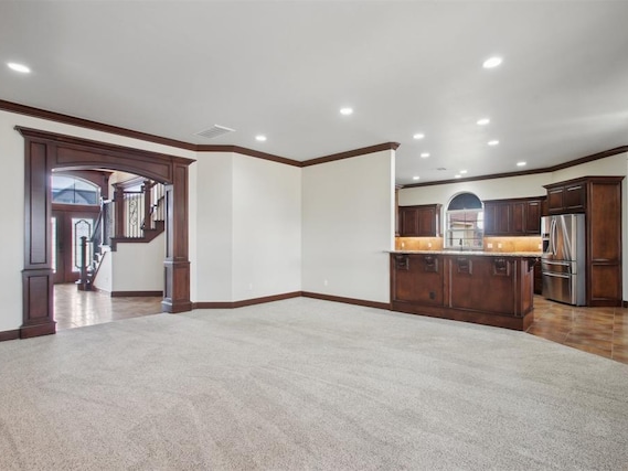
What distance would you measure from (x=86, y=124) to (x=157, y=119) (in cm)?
107

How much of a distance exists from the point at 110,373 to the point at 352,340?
2.64 meters

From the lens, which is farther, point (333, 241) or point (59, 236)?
point (59, 236)

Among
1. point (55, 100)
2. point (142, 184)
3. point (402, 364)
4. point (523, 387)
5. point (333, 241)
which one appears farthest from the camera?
point (142, 184)

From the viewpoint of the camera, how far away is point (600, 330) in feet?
15.6

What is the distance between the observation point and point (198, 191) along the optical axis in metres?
6.42

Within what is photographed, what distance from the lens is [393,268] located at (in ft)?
20.1

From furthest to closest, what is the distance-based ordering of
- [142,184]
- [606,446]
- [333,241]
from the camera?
[142,184]
[333,241]
[606,446]

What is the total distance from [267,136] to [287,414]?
4495 mm

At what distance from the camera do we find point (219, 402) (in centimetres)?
271

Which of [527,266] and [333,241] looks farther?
[333,241]

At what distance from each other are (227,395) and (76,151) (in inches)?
172

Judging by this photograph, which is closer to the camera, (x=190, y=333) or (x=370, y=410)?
(x=370, y=410)

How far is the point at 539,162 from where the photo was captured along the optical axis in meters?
7.70

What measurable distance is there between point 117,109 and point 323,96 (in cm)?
280

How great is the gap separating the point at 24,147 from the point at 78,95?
1.17 metres

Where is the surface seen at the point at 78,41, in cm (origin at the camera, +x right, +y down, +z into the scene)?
(-206, -171, 307)

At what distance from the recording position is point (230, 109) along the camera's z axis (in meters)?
4.65

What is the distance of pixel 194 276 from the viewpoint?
250 inches

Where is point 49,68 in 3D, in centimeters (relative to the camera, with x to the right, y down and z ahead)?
(-270, -170, 357)

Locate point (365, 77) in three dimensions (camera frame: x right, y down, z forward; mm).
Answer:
(566, -1710, 3700)

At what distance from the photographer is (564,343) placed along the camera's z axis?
418 centimetres

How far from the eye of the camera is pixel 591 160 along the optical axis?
6.98 metres
